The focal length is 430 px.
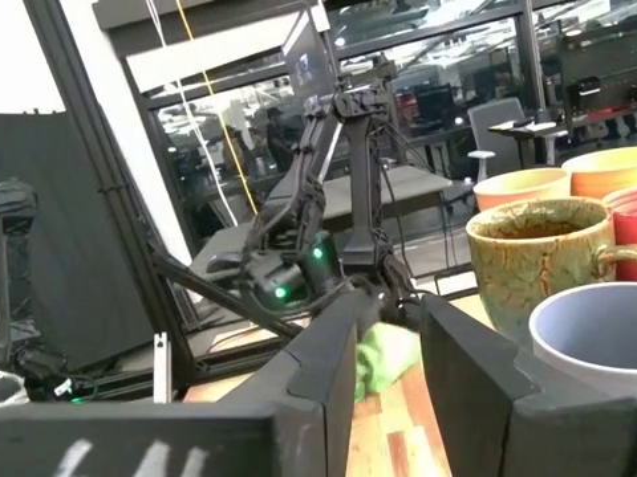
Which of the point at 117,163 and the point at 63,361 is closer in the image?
the point at 117,163

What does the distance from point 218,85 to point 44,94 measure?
132.8 centimetres

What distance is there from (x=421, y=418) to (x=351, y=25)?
3.75 m

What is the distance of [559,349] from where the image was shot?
0.767 ft

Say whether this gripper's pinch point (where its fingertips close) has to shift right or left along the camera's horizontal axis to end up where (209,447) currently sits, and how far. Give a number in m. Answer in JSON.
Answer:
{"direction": "left", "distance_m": 0.028}

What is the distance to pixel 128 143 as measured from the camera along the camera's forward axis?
12.185ft

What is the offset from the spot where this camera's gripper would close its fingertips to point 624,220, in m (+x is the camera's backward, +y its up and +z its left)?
(-0.184, 0.031, -0.202)

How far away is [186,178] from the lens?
12.884 feet

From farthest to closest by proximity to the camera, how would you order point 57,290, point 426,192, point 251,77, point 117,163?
point 251,77 > point 57,290 > point 426,192 > point 117,163

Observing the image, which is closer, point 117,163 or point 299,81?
point 117,163

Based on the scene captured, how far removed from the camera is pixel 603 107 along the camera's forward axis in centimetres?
214.4

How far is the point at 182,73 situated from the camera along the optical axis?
367.1 centimetres

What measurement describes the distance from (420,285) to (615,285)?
65.7cm

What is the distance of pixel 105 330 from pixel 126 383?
8.751ft

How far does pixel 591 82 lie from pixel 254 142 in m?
2.60

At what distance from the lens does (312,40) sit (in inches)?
47.71

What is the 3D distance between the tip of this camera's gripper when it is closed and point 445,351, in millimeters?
26

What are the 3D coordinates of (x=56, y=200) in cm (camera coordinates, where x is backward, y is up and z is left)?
(-316.7, 26.7, 184.0)

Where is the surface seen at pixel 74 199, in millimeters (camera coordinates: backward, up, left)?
(-3264, 286, 1765)

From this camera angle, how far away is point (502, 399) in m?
0.06

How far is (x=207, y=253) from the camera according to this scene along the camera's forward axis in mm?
1482

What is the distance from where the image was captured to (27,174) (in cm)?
309.4

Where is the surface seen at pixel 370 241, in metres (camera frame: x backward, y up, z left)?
(-0.701, -0.005, -0.087)

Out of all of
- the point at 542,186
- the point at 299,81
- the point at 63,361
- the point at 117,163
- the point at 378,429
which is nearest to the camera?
the point at 542,186

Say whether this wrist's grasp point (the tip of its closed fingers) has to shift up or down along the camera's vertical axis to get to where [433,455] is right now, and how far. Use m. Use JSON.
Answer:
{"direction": "down", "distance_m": 0.227}

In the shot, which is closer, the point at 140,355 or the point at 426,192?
the point at 426,192

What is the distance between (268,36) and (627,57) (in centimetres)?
257.7
